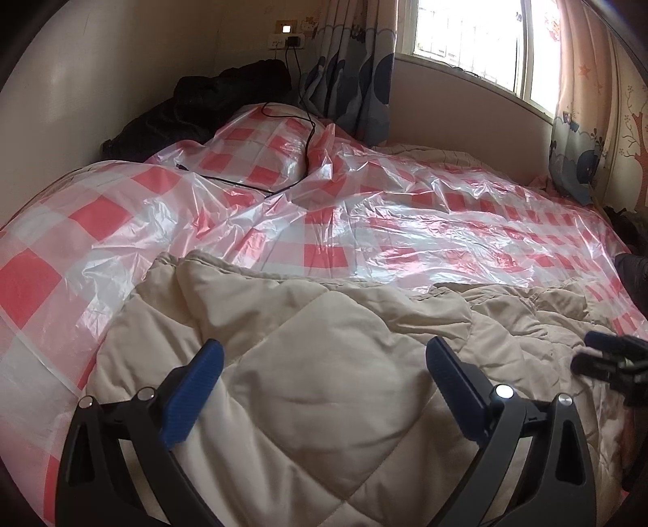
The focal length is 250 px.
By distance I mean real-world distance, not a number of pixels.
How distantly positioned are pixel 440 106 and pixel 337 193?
736 millimetres

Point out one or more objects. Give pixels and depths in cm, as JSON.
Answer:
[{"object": "red-and-white checked plastic sheet", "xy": [365, 219], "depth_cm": 42.5}]

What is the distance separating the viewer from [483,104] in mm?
727

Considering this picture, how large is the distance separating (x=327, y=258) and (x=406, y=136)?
2.614 ft

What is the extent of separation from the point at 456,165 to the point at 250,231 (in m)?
0.77

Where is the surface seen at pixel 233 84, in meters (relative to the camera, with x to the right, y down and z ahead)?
(-0.246, -0.510, 0.501)

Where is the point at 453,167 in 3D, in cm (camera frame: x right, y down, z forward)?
(44.6, -35.9, 71.6)

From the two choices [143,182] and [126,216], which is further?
[143,182]

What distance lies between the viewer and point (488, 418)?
0.06 meters

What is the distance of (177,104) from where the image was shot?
396mm

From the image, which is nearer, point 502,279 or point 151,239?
point 151,239

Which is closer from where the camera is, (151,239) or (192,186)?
(151,239)

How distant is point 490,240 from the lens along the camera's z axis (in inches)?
16.39

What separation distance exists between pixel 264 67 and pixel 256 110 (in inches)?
11.55

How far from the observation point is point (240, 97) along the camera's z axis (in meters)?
0.53

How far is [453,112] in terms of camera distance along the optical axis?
2.530 feet

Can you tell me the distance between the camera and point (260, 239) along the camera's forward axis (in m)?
0.33

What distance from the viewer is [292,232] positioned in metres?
0.37
